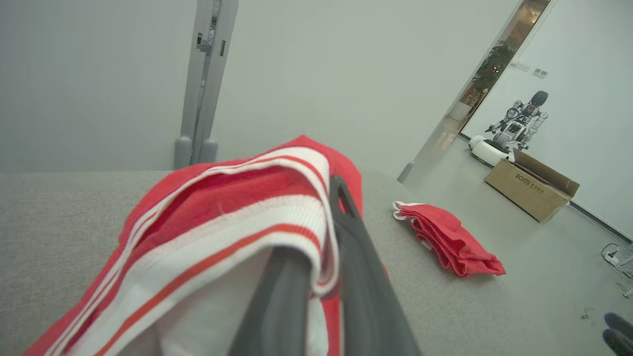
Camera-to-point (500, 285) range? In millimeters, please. 422 millimeters
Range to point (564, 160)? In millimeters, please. 2903 millimeters
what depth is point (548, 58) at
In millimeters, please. 3084 millimeters
